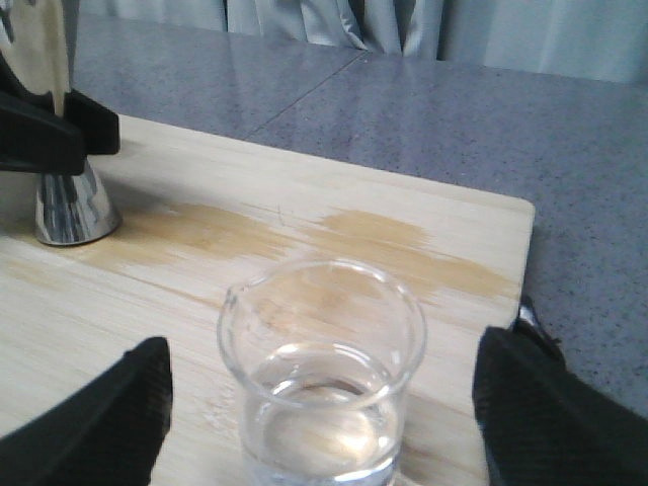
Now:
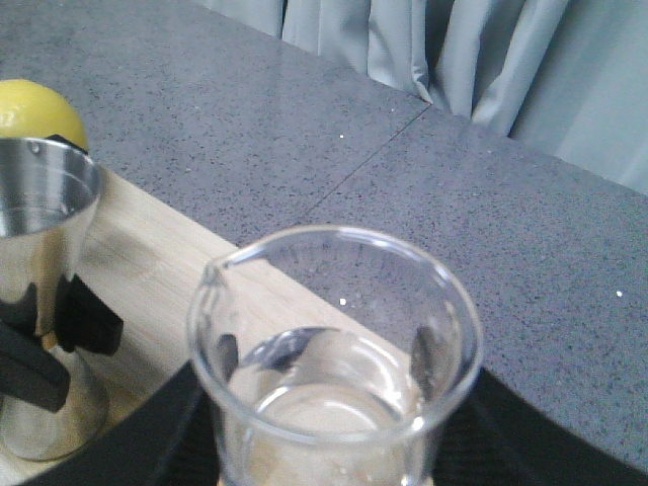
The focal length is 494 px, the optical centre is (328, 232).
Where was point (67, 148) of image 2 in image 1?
moved
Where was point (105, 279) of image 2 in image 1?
[104, 160]
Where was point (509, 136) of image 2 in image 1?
[438, 57]
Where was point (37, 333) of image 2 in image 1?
[56, 114]
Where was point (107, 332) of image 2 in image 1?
[108, 124]
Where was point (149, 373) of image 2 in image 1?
[150, 199]
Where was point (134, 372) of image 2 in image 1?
[138, 200]
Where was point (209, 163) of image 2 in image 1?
[177, 105]
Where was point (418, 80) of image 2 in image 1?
[350, 31]
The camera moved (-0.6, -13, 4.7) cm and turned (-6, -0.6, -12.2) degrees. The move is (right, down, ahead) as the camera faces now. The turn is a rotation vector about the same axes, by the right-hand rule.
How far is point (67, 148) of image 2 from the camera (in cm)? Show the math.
In image 1: it moved, so can't triangulate
Estimated depth ≈ 15.3 cm
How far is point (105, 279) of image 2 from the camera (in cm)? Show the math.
In image 1: (104, 160)
Lens distortion: small
With the camera's turn undone = (104, 160) rotated by (6, 0.6, 12.2) degrees = (131, 60)
Disparity in y = 60 − 279 = -219 px
Pixels from centre = 60 − 232 = -172 px
Depth = (focal length × move down − pixels from centre × move ahead) / disparity = (494 × (-13) − (-172) × 4.7) / (-219) = (-6422 − (-808.4)) / (-219) = -5613.6 / (-219) = 25.6 cm
